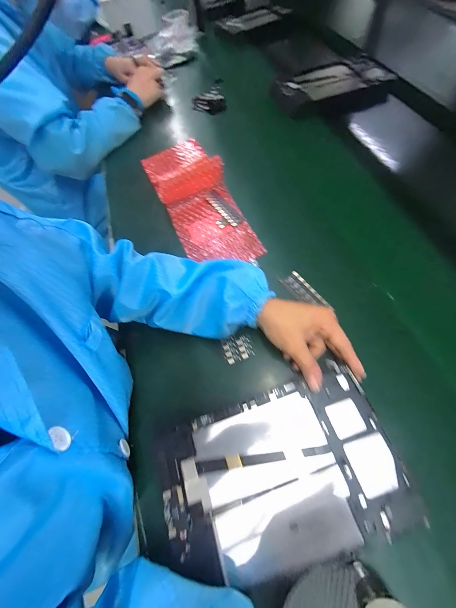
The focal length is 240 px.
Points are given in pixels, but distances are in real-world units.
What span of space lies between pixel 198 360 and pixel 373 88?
698 millimetres

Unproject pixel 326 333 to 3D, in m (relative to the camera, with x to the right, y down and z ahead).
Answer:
(0.109, 0.033, 0.271)

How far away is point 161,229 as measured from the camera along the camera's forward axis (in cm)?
46.5

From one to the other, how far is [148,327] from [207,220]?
8.51 inches

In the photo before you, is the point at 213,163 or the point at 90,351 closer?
the point at 90,351

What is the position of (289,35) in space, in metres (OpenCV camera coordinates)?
(0.208, -0.914, 0.831)

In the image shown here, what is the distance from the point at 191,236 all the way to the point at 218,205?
8.0 centimetres

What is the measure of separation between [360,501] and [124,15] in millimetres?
1403

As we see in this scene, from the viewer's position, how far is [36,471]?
17.6 cm

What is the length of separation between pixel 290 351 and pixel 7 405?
0.800 feet

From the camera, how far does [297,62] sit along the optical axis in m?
0.872

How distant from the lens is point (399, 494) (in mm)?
228

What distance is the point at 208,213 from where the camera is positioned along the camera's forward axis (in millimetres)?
446

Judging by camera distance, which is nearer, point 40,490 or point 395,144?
point 40,490

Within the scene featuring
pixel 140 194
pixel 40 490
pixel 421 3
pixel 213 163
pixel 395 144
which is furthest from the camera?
pixel 421 3

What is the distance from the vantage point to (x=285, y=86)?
1.891 feet

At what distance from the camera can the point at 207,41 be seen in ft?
2.739

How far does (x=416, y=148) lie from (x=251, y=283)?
57.4cm

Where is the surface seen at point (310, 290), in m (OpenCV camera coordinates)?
(0.120, -0.019, 0.355)

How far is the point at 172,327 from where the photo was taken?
1.062 feet

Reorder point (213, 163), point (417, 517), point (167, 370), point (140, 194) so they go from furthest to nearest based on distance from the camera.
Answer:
1. point (140, 194)
2. point (213, 163)
3. point (167, 370)
4. point (417, 517)

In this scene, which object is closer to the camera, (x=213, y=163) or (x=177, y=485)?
(x=177, y=485)

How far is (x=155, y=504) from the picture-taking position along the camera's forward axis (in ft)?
0.854
